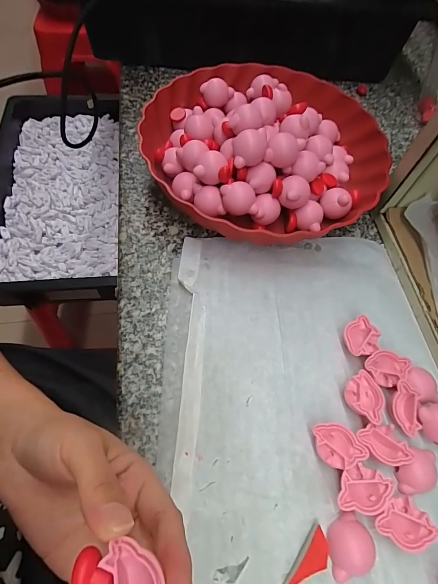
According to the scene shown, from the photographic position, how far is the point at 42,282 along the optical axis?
459 mm

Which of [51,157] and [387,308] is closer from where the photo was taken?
[387,308]

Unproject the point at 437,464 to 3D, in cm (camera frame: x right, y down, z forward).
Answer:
(15.6, 12.3, 23.8)

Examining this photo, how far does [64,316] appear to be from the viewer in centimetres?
75.5

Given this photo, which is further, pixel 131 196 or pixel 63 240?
pixel 63 240

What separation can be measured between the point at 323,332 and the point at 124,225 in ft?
0.691

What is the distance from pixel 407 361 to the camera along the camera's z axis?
259 mm

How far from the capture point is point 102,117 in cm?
68.0

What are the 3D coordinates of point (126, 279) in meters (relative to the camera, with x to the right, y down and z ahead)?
(-0.082, -0.012, 0.287)

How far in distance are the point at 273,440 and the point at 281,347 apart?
0.231ft

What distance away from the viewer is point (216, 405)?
9.47 inches

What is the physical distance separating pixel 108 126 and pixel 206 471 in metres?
0.689

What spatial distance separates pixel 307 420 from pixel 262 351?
60 mm

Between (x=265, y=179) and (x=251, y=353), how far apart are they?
155 millimetres

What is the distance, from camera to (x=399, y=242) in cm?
31.5

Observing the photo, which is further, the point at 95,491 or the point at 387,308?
the point at 387,308

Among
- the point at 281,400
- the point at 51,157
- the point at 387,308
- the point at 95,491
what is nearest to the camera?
the point at 95,491

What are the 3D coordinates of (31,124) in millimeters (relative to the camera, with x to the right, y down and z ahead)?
(-388, -346, 660)

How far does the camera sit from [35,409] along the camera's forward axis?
19.8 cm

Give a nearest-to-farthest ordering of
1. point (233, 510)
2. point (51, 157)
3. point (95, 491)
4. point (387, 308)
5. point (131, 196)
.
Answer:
point (95, 491), point (233, 510), point (387, 308), point (131, 196), point (51, 157)

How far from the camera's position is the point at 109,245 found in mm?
542

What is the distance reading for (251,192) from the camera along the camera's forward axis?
28.7 cm

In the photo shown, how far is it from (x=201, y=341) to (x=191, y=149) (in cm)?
18.2
